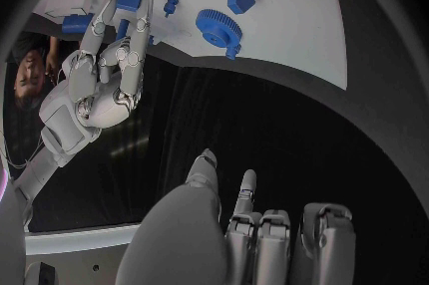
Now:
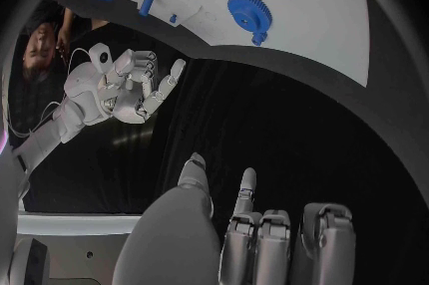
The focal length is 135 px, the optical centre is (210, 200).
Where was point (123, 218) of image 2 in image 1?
[125, 228]
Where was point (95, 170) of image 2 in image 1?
[95, 185]
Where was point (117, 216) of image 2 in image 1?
[119, 227]
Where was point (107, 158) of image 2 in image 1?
[105, 172]
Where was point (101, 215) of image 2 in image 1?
[104, 227]
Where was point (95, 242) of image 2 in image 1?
[100, 255]
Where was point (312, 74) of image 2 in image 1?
[292, 78]
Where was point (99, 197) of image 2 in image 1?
[100, 210]
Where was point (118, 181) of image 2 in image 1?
[118, 193]
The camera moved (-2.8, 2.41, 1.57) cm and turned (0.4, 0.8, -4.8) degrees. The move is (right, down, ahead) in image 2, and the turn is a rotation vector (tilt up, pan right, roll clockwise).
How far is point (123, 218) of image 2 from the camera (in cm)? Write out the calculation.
In image 1: (125, 228)
Lens distortion: too large to triangulate
Depth by eye ≈ 151.9 cm
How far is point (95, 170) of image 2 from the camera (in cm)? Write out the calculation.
In image 1: (95, 185)
Lens distortion: too large to triangulate
Depth by eye ≈ 115.9 cm
